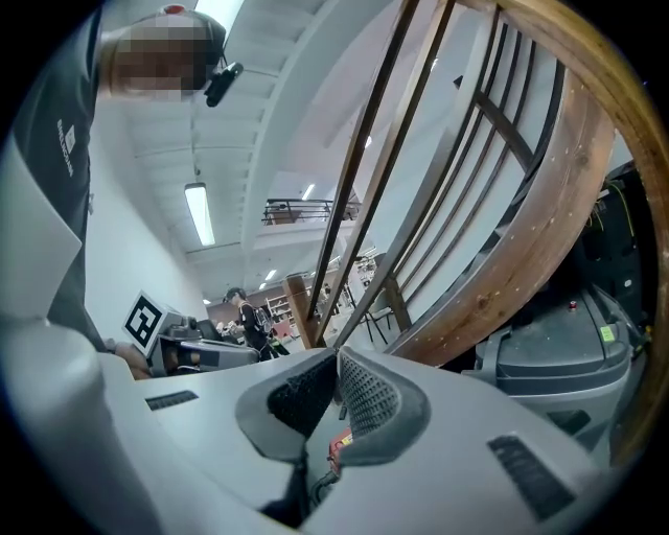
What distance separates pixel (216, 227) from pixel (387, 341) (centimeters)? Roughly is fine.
337 centimeters
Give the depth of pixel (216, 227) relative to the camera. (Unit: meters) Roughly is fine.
2.17 meters
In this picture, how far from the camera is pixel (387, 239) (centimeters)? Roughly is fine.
232 centimeters
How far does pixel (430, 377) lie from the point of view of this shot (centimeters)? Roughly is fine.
6 centimeters
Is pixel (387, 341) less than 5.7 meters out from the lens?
yep
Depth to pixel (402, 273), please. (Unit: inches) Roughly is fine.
89 inches
